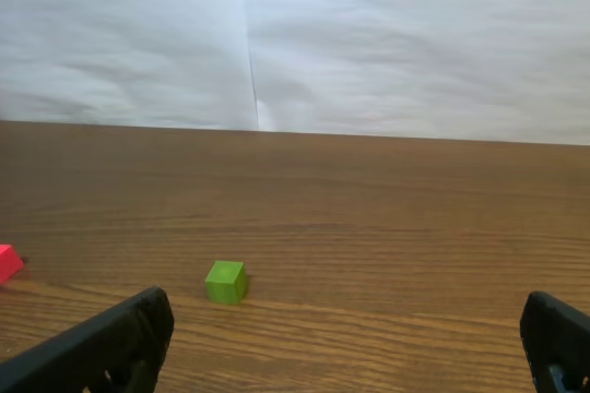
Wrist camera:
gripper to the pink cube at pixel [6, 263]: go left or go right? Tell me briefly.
For the pink cube at pixel [6, 263], it's left.

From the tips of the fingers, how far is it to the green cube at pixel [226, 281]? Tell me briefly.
0.236m in a straight line.

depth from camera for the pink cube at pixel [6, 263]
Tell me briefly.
Around 0.337m.

